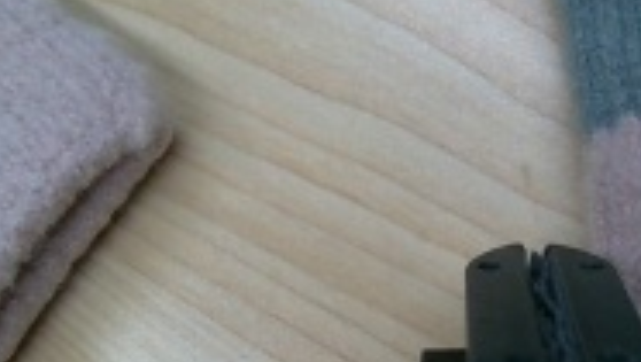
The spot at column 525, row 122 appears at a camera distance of 0.125 m.
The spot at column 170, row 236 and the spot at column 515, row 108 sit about 0.064 m from each other.
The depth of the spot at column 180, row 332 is 0.132 m.
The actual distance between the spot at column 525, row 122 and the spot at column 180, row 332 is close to 0.069 m.
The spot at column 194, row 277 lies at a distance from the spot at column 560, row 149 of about 0.066 m.
